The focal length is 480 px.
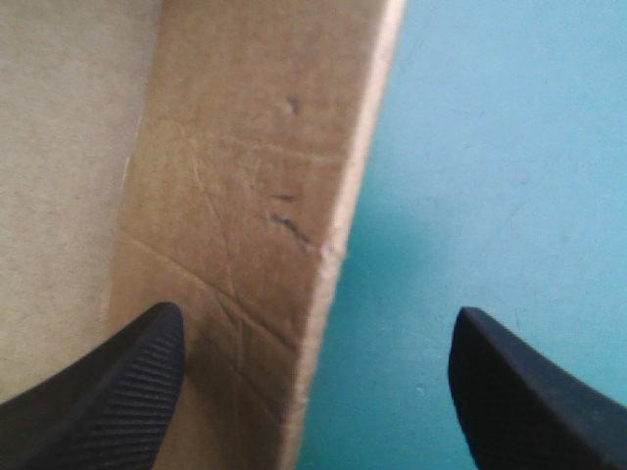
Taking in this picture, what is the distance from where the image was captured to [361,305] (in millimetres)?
197

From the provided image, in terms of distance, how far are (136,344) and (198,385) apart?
0.04 m

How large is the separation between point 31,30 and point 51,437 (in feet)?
0.60

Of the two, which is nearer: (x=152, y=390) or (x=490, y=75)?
(x=152, y=390)

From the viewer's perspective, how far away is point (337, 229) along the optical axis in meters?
0.09

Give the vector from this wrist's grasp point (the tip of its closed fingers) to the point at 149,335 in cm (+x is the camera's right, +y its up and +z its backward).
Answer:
(-3.5, 0.7, 2.3)

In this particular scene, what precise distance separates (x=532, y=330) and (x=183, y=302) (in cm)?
13.8

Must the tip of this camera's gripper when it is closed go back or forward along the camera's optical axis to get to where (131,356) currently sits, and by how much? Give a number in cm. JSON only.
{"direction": "back", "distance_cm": 3.1}

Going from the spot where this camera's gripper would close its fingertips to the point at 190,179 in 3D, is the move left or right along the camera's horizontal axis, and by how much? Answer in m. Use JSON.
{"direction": "left", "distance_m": 0.036}

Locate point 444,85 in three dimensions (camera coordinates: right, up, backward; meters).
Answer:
(0.051, 0.049, -0.189)

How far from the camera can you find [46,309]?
0.660 feet

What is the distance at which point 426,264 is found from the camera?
0.20 m

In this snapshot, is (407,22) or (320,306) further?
(407,22)

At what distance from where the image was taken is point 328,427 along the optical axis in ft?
0.66

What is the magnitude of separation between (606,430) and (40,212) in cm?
20.2

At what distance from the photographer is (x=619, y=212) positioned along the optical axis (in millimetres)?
189

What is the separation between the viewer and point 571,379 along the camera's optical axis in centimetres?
8.7

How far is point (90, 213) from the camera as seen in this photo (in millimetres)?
198

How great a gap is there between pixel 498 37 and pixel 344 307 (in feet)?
0.40

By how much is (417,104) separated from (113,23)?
0.407 ft

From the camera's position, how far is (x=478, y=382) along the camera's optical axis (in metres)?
0.10

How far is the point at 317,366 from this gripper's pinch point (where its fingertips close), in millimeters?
84

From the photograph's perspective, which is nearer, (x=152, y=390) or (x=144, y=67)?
(x=152, y=390)

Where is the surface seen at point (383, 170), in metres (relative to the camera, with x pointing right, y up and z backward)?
(0.028, 0.017, -0.193)

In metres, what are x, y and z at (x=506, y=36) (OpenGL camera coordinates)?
(0.074, 0.067, -0.187)
